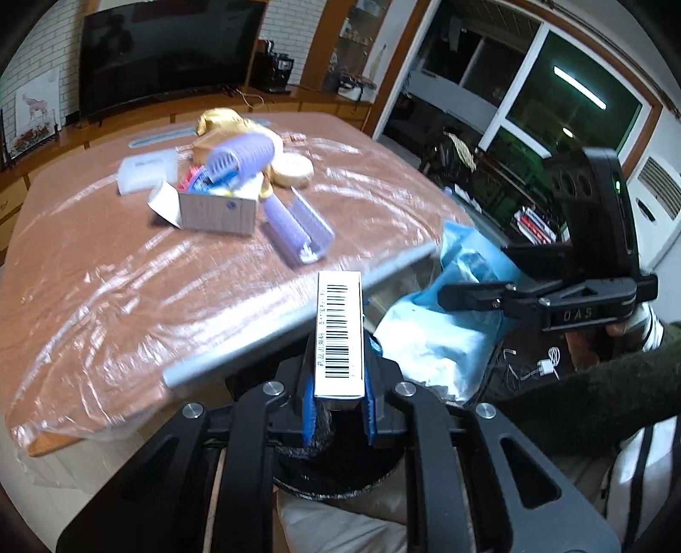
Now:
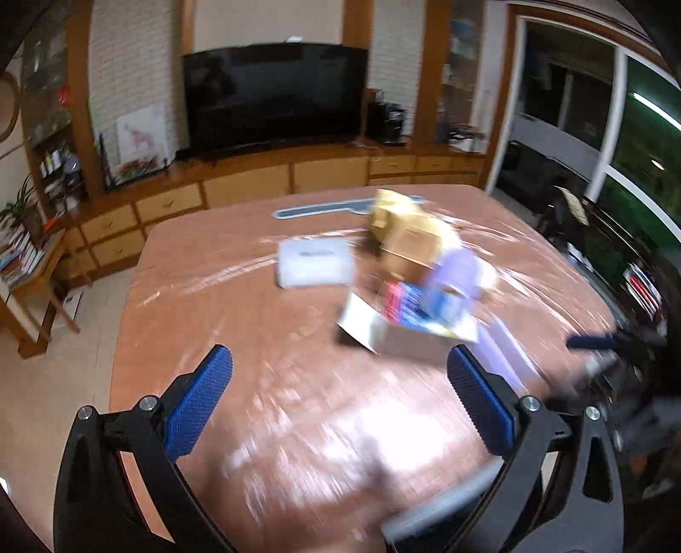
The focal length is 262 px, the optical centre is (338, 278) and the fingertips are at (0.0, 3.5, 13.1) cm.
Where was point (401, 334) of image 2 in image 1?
[191, 202]
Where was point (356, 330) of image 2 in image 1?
[164, 210]
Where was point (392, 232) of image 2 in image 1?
[206, 134]
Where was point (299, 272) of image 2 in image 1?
[133, 178]
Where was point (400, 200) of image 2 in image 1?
[226, 115]
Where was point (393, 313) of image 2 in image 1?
[185, 185]
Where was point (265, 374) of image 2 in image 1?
[96, 256]
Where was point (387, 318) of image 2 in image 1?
[179, 189]
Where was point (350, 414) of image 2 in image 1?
[150, 276]
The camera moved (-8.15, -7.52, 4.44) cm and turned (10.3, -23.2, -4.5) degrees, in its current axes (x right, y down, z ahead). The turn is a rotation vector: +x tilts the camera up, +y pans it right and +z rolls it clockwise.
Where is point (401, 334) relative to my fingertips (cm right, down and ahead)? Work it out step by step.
Same point in image 1: (191, 202)
Lens distortion: too large to triangulate
Depth ≈ 17.8 cm
Right of the camera ≈ 4.5 cm
Down from the camera ≈ 4.0 cm
From the fingertips = (right, down, depth) − fingertips = (4.5, 4.0, 17.8) − (0.0, 3.5, 13.1) = (4.5, 0.5, 4.7) cm
Between the fingers? no
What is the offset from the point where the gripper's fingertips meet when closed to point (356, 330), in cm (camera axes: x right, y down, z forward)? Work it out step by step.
Same point in image 1: (164, 210)
Lens distortion: too large to triangulate
Depth ≈ 20.6 cm
Right of the camera = (x − centre x) × depth / focal length = (356 − 338) × 20.6 / 262 = 1.4 cm
Down from the camera = (y − centre y) × depth / focal length = (330 − 278) × 20.6 / 262 = 4.1 cm
From the fingertips = (right, down, depth) − fingertips = (1.4, 4.1, 20.6) − (0.0, 3.5, 13.1) = (1.4, 0.6, 7.5) cm
Between the fingers? no
